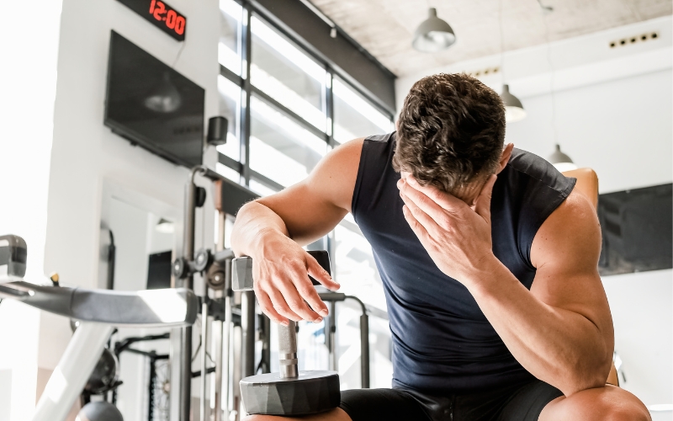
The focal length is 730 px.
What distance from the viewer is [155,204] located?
188 inches

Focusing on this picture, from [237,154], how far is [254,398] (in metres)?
4.87

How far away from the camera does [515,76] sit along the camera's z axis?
26.6ft

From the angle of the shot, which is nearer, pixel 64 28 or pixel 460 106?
pixel 460 106

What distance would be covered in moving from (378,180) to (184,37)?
4176mm

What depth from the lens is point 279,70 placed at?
6836 mm

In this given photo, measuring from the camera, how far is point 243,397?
1.16m

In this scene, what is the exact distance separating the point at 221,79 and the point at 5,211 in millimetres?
2449

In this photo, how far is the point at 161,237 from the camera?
5.00 metres

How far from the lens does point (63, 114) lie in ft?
13.5

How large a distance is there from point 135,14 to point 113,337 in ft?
6.95

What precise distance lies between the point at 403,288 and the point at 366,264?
6.42 meters

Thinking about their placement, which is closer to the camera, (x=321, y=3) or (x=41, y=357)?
(x=41, y=357)

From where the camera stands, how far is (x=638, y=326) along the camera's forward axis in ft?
24.2

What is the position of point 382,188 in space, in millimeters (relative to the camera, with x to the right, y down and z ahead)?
(88, -43, 1392)

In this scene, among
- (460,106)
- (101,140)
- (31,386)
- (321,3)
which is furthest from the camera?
(321,3)

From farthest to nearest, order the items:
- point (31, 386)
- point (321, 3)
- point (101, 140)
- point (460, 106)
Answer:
1. point (321, 3)
2. point (101, 140)
3. point (31, 386)
4. point (460, 106)

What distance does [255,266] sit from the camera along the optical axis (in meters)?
1.13

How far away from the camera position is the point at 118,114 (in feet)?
14.5

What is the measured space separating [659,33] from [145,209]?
568cm

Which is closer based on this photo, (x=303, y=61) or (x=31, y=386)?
(x=31, y=386)

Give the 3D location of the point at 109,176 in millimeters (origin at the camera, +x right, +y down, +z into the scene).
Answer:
(-1372, -206, 4398)

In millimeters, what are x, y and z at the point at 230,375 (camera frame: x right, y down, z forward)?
(-495, 769, 3381)
